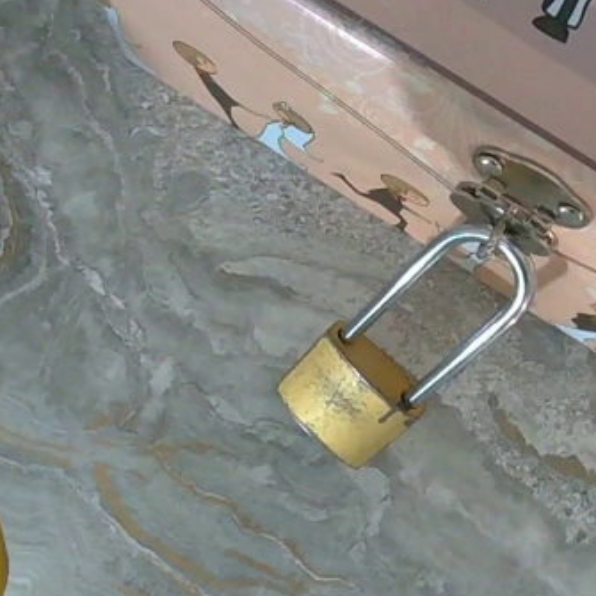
left or right: which way should the pink picture tin @ (515, 36) move to be centred horizontally in the shot?
left
From the pink picture tin @ (515, 36), in which camera directions and by how much does the small brass padlock @ (347, 395) lie? Left/right, up/down, forward/back please. Give it in millimetres. Use signs: + is right and up and forward.
[-27, -69, +49]
